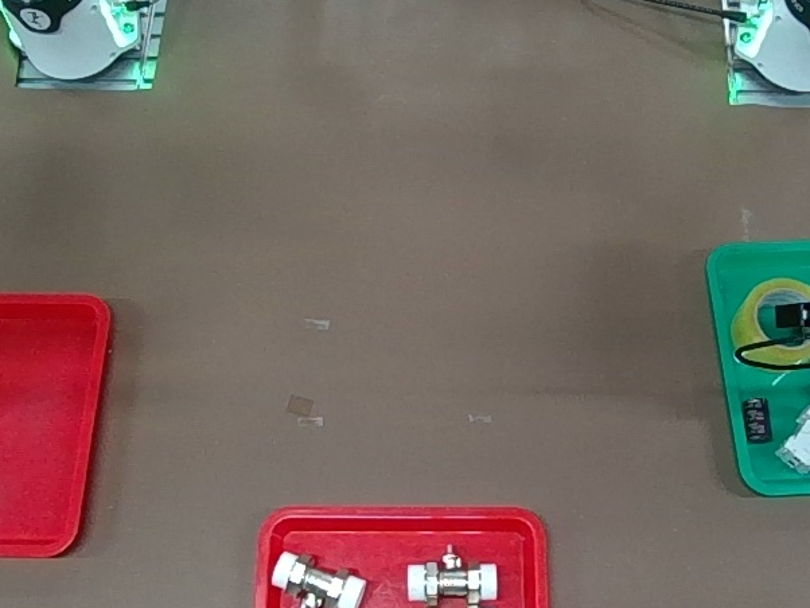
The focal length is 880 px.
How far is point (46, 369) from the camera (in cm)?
112.4
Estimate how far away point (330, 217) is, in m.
1.20
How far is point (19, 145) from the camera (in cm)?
123.8
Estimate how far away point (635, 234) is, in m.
1.19
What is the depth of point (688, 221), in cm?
119.7
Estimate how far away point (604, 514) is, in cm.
106.7
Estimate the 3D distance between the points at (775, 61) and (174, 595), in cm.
107.9
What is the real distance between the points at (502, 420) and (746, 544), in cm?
32.7
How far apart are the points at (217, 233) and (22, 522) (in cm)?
44.5
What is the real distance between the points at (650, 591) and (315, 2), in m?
0.96
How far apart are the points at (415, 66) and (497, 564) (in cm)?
71.9
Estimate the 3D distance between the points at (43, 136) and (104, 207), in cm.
15.2
